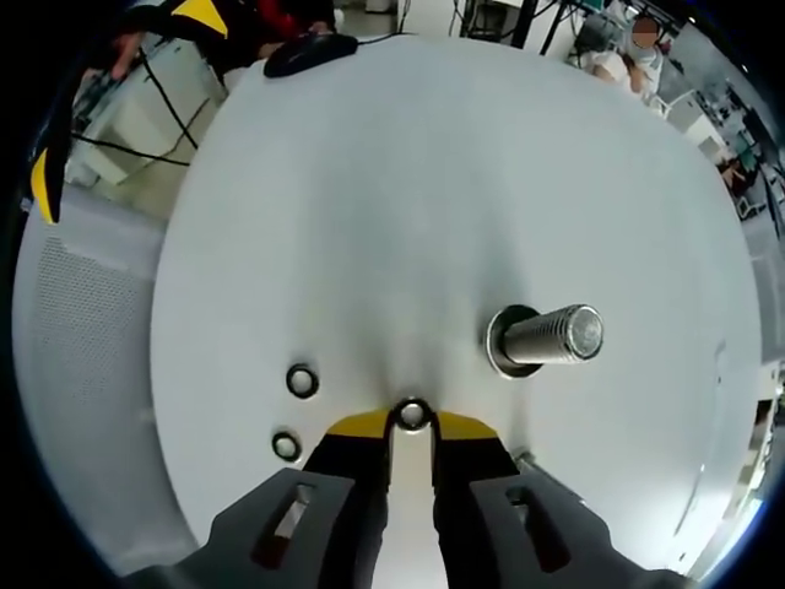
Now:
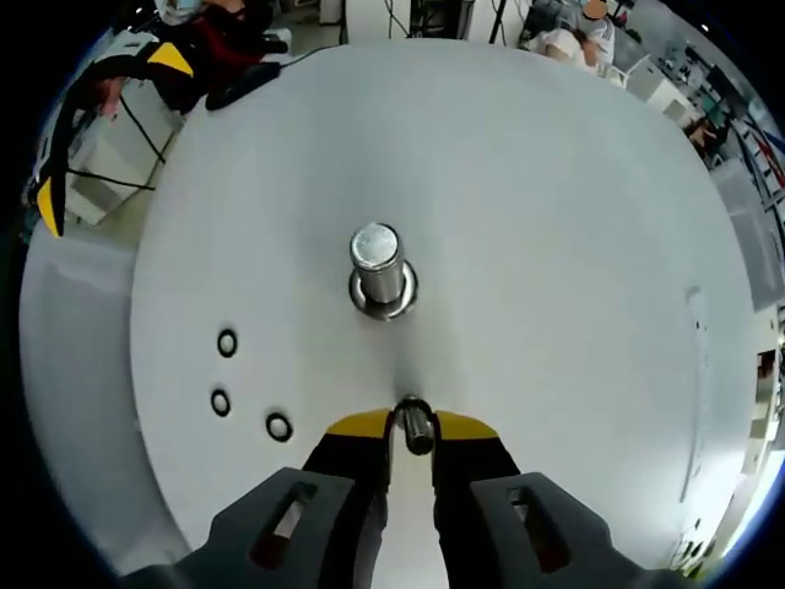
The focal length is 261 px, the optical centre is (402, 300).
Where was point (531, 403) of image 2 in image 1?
[601, 450]
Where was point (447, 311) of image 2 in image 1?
[557, 366]
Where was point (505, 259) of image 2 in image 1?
[605, 317]
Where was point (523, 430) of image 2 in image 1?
[590, 472]
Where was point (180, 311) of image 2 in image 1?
[228, 324]
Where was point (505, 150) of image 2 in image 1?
[605, 197]
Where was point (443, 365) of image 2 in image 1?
[546, 418]
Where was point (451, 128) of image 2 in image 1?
[559, 161]
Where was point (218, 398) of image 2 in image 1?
[283, 440]
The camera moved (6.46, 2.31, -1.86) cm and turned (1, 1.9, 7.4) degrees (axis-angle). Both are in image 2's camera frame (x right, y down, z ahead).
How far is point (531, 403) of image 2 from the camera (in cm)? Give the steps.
Match in image 1: (601, 450)
Lens distortion: too large to triangulate
Depth ≈ 13.7 cm
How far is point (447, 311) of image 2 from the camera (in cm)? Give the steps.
Match in image 1: (557, 366)
Lens distortion: too large to triangulate
Depth ≈ 15.0 cm
